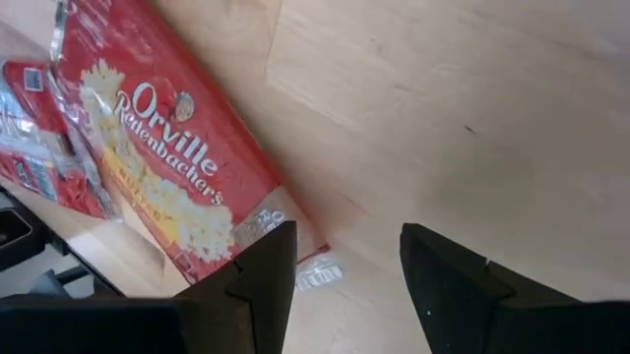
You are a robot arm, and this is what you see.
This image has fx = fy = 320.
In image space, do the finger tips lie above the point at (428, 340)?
yes
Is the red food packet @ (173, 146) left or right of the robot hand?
left
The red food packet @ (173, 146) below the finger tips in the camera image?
no
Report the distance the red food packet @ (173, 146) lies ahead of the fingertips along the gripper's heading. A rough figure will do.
approximately 4 cm
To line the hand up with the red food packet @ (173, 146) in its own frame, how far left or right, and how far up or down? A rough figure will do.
7 cm to the left, 2 cm up
